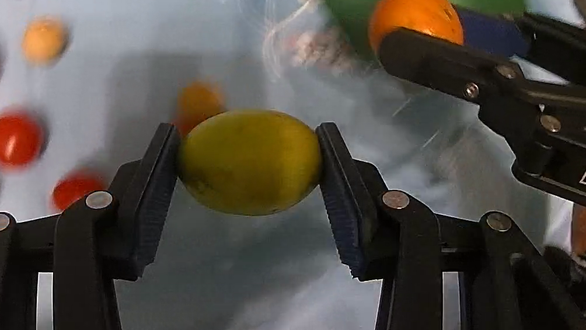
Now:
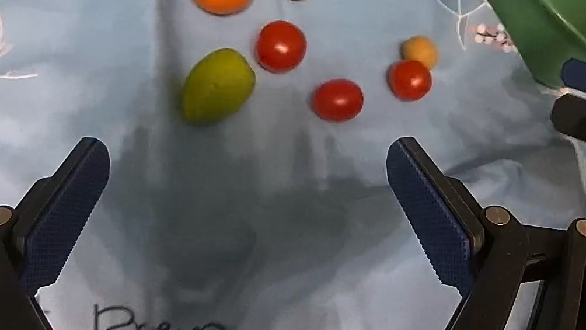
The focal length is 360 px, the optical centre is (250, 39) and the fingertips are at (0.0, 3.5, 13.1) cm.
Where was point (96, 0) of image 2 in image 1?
out of view
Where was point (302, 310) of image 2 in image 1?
out of view
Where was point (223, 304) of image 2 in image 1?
out of view
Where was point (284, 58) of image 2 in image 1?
[15, 153]
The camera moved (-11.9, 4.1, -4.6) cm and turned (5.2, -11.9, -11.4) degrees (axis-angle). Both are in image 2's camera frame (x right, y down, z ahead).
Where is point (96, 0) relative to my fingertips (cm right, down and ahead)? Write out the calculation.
In image 1: out of view, so can't triangulate
Depth by eye ≈ 21.9 cm
Right of the camera ≈ -10.1 cm
Down from the camera ≈ -2.6 cm
Offset = (right, down, depth) - fingertips = (-10.1, -2.6, 21.9) - (0.0, 3.5, 13.1) = (-10.1, -6.1, 8.8) cm
Would the fingertips close on that exact spot? no
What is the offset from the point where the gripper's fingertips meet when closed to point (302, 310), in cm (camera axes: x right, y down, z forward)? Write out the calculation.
In image 1: out of view, so can't triangulate
Depth by eye ≈ 11.4 cm
Right of the camera ≈ 2.1 cm
Down from the camera ≈ 10.9 cm
Offset = (right, down, depth) - fingertips = (2.1, 10.9, 11.4) - (0.0, 3.5, 13.1) = (2.1, 7.4, -1.7) cm
Would the fingertips close on that exact spot? no
